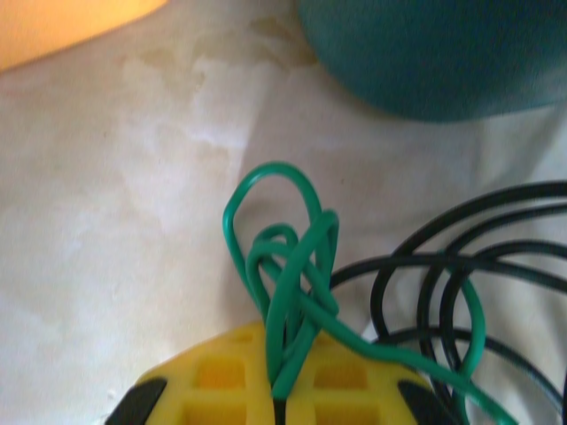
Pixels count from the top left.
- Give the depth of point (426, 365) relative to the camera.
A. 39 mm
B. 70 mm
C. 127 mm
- B
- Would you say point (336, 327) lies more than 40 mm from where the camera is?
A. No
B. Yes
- B
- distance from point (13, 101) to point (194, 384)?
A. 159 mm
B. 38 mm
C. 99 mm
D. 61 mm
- C
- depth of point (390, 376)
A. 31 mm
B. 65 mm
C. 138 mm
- B
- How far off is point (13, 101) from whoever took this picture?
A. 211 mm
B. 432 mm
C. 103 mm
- C
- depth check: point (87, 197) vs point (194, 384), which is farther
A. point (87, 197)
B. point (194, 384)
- A
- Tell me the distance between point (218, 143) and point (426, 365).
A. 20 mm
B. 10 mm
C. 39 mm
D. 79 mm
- D
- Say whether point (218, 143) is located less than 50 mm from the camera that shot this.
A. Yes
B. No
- B
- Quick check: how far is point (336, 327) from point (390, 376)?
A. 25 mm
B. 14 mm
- B
